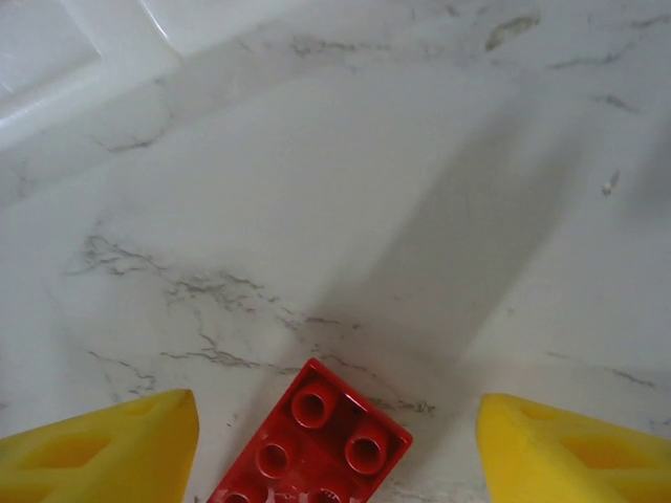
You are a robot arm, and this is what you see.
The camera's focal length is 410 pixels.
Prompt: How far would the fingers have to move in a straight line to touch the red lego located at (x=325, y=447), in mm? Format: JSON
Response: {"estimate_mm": 13}

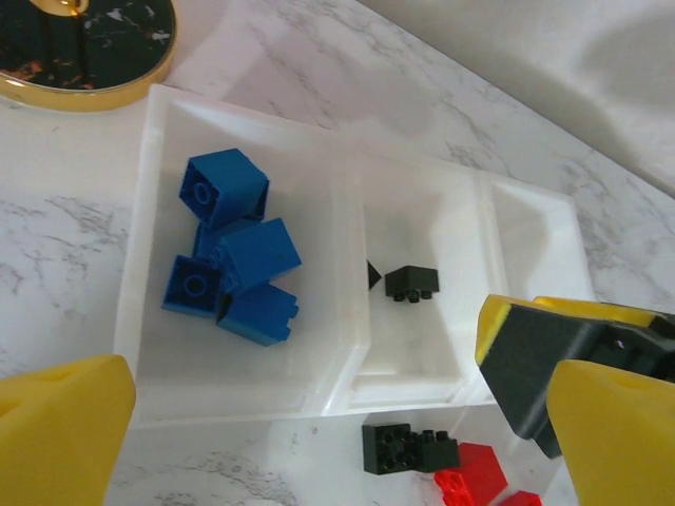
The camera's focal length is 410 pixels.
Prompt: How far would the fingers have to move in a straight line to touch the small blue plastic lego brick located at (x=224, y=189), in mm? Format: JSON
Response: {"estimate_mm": 170}

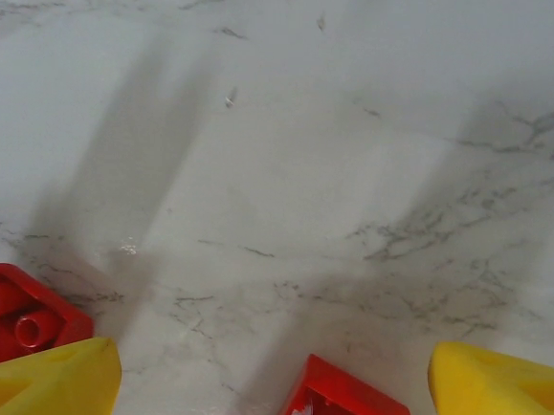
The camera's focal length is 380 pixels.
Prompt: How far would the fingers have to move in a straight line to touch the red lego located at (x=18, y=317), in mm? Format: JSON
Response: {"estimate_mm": 80}

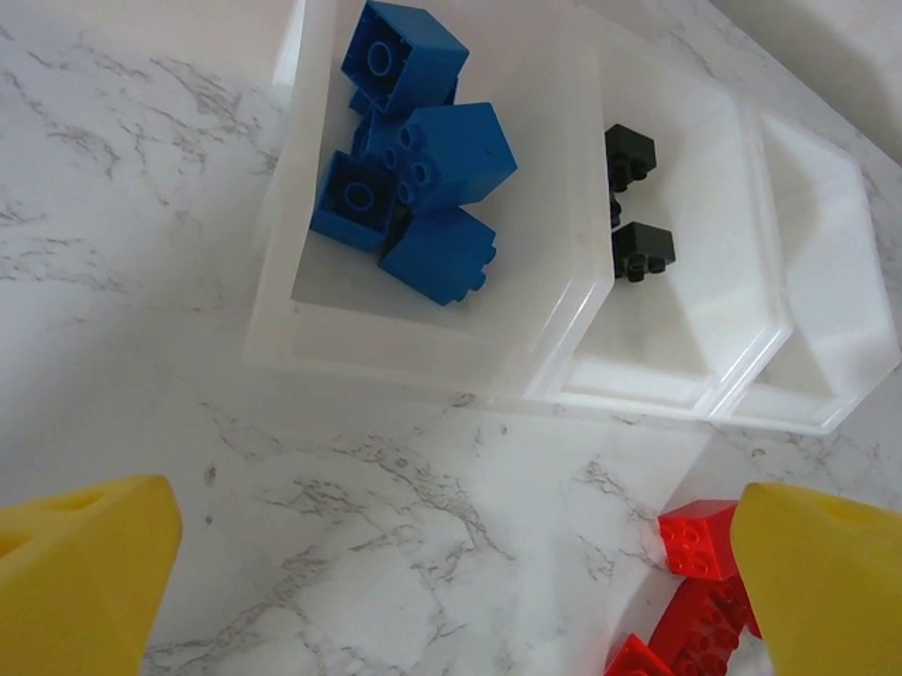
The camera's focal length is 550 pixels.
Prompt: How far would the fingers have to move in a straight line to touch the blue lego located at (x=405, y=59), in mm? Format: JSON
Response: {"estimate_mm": 196}

